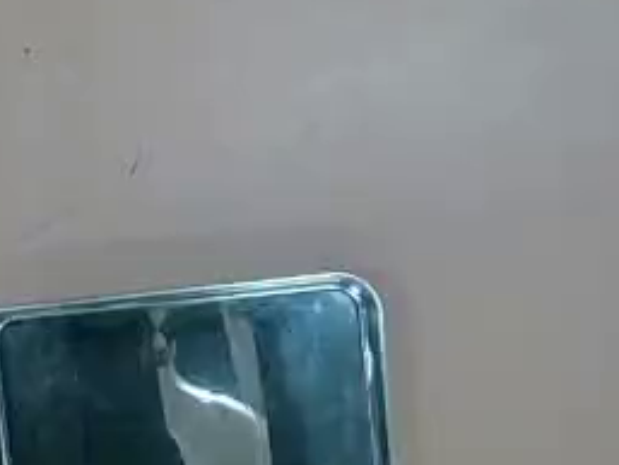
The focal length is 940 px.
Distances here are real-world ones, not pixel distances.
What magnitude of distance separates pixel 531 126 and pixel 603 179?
0.190 feet

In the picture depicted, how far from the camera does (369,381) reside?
606mm

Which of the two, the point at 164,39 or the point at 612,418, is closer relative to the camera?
the point at 164,39

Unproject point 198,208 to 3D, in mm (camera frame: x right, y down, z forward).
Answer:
(-72, -15, 598)

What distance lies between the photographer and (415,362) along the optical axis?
616mm

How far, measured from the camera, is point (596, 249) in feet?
2.037

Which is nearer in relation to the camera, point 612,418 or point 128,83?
point 128,83

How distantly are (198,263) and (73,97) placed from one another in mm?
133

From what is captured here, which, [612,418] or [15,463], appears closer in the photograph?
[15,463]

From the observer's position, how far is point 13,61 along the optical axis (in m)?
0.582

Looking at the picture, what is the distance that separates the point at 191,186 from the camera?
59.7 centimetres

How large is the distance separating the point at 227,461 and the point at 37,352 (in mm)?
142

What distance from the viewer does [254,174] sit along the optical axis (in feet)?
1.967

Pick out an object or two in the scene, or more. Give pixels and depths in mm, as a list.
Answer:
- tray (181, 434): 597 mm

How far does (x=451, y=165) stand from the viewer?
0.610 metres

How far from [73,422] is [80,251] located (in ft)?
0.364

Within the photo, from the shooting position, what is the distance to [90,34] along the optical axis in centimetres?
58.5

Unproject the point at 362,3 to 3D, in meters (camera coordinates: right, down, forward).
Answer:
(0.032, -0.144, 0.599)
